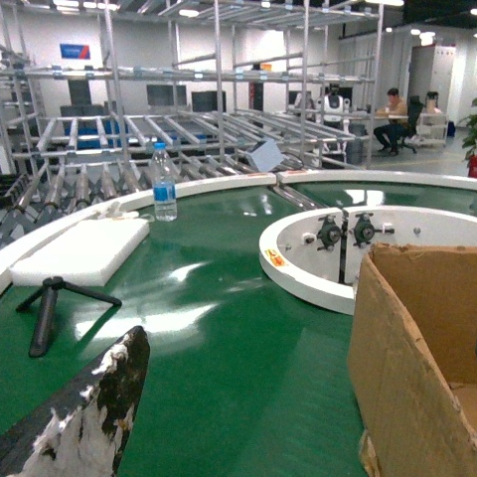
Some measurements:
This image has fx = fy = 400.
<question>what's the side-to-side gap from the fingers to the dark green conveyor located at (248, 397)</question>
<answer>Approximately 48 mm left.</answer>
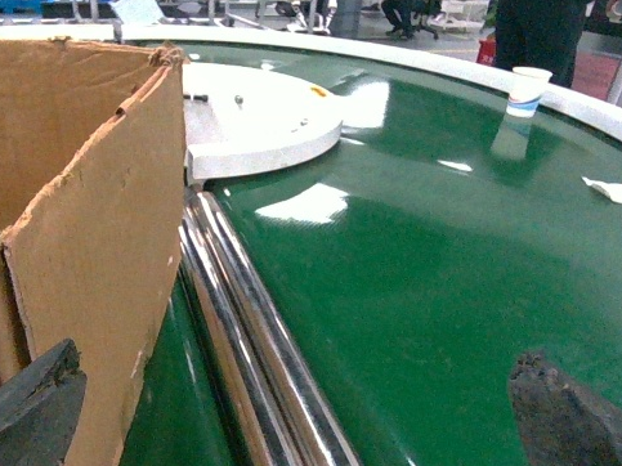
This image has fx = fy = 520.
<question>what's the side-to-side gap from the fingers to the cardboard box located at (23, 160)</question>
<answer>Approximately 209 mm left.</answer>
